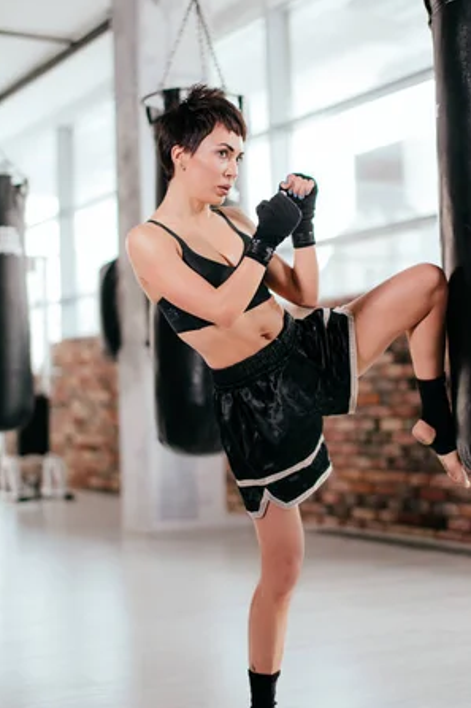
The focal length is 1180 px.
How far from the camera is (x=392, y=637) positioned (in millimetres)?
4271

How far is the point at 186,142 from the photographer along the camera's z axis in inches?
110

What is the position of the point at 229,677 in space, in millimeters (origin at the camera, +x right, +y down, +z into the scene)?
(-20, 1018, 3755)

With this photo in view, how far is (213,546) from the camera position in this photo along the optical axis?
22.7 ft

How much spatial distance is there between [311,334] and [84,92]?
8.52m

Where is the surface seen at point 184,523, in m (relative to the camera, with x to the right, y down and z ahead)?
(-0.33, 1.10, 7.69)

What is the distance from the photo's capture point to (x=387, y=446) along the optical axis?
7.24 meters

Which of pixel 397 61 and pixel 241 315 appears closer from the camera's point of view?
pixel 241 315

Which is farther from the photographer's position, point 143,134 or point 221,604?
point 143,134

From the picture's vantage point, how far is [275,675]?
9.57ft

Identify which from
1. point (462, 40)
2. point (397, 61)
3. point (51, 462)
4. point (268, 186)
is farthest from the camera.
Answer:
point (51, 462)

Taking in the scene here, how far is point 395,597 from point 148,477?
284 cm

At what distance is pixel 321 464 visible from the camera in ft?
9.44

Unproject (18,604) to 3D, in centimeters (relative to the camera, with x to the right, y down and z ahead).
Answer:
(-96, 111, 527)

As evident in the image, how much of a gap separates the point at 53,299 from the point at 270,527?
31.5 ft

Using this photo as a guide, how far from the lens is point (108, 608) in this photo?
16.7 ft

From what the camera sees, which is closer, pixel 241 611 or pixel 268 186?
pixel 241 611

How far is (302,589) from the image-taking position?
210 inches

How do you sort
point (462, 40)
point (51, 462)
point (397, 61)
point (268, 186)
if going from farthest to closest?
point (51, 462), point (268, 186), point (397, 61), point (462, 40)

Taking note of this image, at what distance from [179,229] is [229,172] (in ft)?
0.59

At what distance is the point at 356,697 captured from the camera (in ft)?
11.3

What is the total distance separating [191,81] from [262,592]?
5307 mm

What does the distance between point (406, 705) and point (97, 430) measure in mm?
7867
